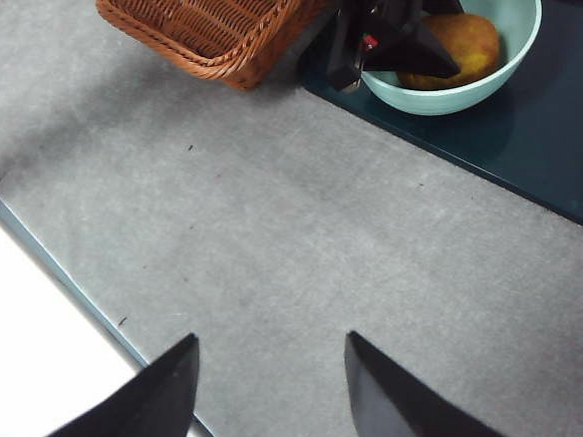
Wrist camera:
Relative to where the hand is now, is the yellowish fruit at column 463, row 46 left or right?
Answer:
Right.
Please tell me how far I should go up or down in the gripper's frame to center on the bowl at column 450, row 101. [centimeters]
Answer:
Up by 4.9 cm.
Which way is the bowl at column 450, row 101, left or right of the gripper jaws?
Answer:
Right.
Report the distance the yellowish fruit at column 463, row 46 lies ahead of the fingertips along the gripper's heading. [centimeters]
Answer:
~21.8 cm.
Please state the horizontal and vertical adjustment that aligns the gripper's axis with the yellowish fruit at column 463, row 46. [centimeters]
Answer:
Right by 12.6 cm, then up by 8.2 cm.
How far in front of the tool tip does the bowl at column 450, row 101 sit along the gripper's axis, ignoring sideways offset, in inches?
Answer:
~7.9 in.
